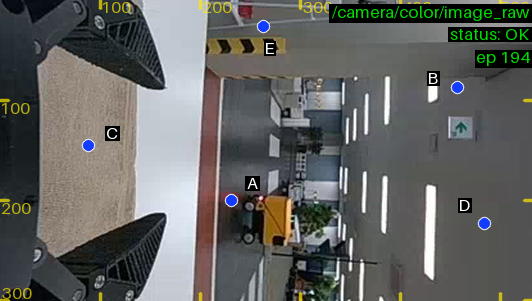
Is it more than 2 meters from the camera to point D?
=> Yep
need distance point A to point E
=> 2.46 meters
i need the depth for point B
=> 3.17 meters
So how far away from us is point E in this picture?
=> 2.16 meters
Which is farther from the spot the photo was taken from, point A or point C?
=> Point A
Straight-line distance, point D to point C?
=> 3.29 meters
